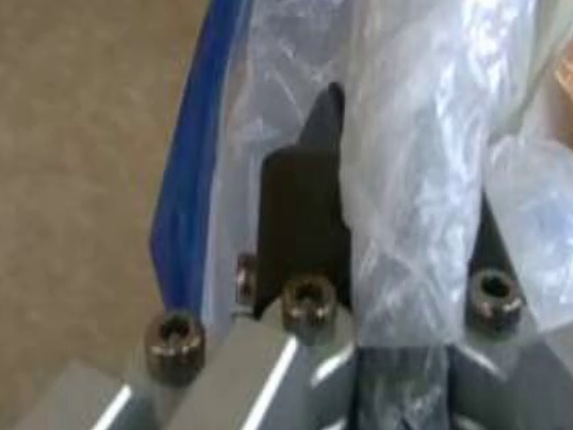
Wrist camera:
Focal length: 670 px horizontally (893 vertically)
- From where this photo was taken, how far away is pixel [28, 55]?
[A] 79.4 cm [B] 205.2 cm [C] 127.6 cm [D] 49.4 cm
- [D]
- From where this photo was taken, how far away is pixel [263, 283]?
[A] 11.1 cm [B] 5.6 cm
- [A]
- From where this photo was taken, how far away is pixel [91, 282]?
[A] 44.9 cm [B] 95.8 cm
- [A]
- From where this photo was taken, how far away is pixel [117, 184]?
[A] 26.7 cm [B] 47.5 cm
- [B]
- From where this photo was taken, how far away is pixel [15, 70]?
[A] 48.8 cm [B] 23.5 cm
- [A]
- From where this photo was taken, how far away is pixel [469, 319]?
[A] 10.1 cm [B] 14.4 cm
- [A]
